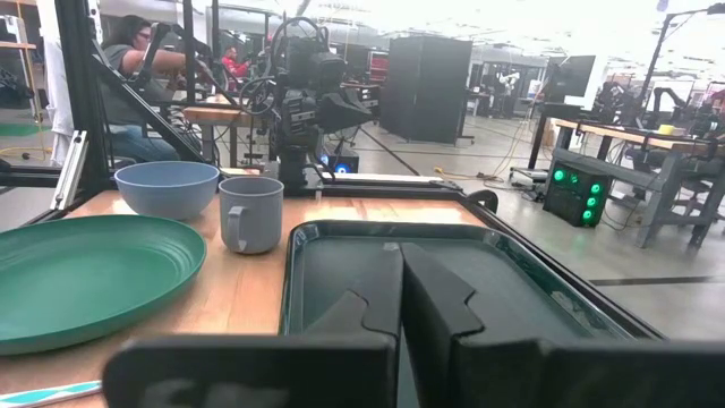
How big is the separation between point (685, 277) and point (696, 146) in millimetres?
900

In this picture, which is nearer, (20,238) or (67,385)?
(67,385)

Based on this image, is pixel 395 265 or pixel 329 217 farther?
pixel 329 217

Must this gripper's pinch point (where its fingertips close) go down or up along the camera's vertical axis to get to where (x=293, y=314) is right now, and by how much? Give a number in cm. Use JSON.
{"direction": "down", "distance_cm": 9.8}

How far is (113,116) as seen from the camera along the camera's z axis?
0.70 meters

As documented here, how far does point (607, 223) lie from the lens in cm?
341.7

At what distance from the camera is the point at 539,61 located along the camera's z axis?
489.6 centimetres

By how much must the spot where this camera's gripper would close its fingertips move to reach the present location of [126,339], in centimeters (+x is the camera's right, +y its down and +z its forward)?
(-22.6, 10.6, 22.0)

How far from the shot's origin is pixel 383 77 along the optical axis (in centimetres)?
509.2

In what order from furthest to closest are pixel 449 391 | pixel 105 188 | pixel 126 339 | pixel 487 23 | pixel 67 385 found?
1. pixel 487 23
2. pixel 105 188
3. pixel 126 339
4. pixel 67 385
5. pixel 449 391

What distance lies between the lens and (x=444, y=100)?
4994mm

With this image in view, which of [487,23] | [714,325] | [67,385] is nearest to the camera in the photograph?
[67,385]

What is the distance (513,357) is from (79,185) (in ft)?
2.58

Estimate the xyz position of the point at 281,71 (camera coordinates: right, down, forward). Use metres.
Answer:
(-0.144, -0.234, 0.650)

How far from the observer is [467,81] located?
497.0cm

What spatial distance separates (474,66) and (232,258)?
17.035ft

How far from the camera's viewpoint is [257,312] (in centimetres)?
38.7

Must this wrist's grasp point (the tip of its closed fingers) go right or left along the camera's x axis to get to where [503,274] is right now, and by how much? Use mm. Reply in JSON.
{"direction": "right", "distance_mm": 194}

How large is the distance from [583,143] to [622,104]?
499mm

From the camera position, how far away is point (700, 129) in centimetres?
248.1

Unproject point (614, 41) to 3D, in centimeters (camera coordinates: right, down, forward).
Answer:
(274.4, -175.3, 390.6)

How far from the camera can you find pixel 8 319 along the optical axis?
0.34m

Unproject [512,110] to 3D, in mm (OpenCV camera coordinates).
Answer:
(2120, -1300, 5106)

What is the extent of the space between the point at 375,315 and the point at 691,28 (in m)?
4.99

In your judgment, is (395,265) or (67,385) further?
(67,385)

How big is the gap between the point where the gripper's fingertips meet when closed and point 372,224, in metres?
0.49

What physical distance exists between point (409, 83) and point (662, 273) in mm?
3536
